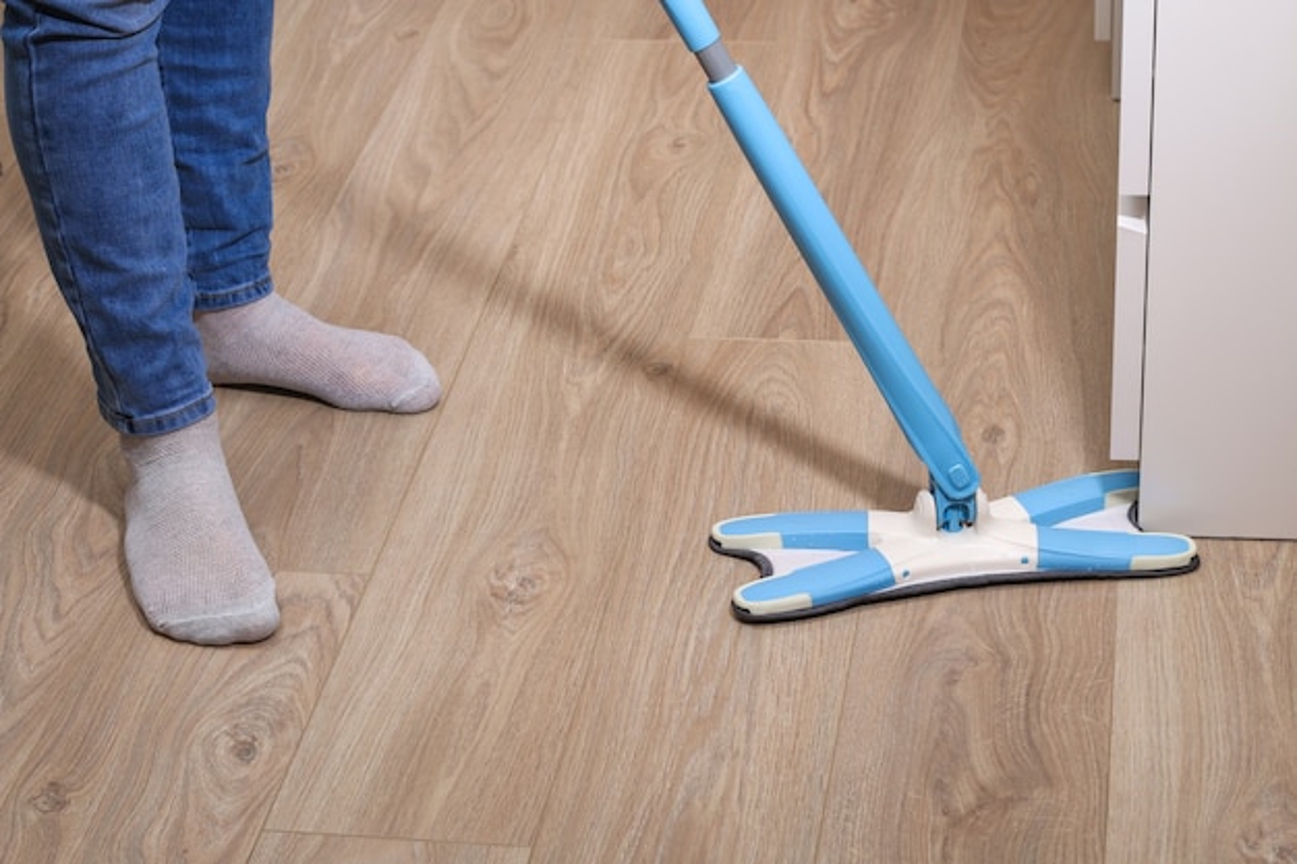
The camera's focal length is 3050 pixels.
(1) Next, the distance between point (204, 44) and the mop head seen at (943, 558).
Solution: ~0.70 m
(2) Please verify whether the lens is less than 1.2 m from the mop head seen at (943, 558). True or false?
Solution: False
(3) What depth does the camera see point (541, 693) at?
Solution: ~2.27 m
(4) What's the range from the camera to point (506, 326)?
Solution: ~2.64 m
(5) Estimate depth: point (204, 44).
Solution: ~2.37 m
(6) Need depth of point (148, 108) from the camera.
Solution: ~2.20 m
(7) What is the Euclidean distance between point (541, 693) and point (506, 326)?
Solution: ~0.48 m
